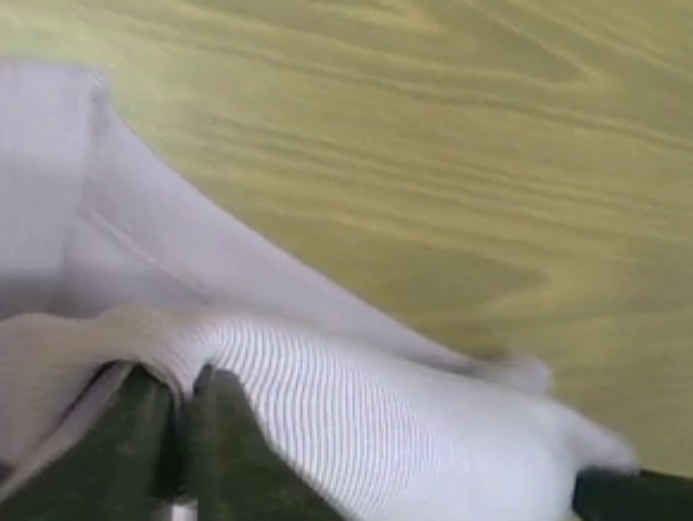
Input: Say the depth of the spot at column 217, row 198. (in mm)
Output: ~240 mm.
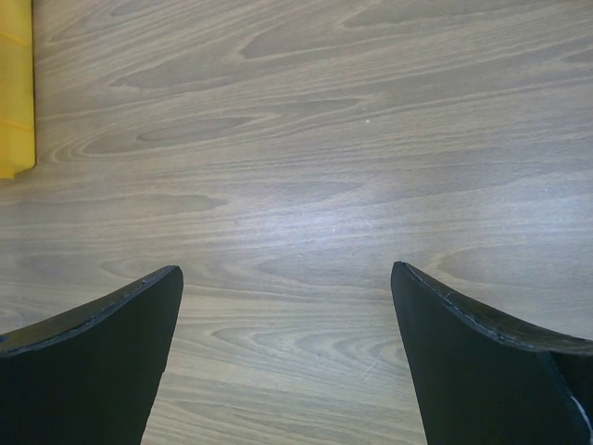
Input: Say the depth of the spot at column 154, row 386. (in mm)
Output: ~121 mm.
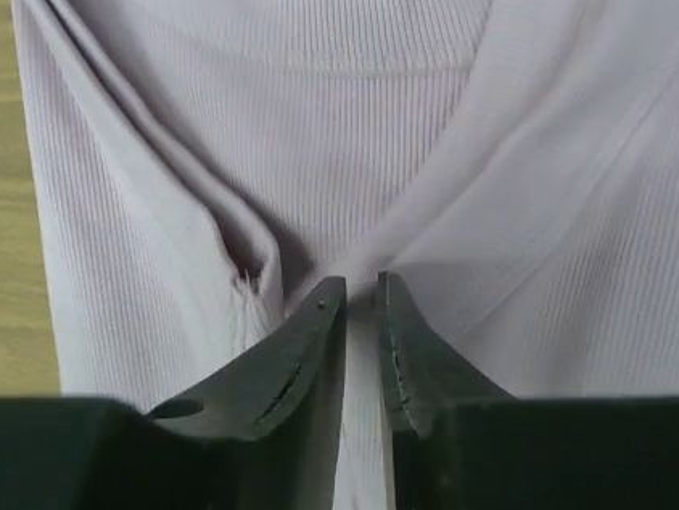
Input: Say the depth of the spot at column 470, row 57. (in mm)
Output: ~149 mm.
